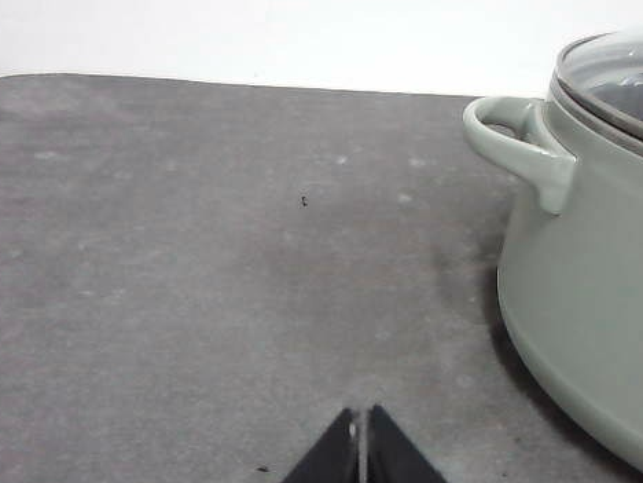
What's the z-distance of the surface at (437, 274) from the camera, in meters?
0.391 m.
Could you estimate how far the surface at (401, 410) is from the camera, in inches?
11.3 in, roughly.
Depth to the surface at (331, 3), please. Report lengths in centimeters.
Depth: 68.6 cm.
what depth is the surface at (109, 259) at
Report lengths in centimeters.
Looks like 39.8 cm.
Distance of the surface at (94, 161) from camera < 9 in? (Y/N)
N
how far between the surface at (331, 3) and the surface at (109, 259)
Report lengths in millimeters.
They're about 417 mm apart.
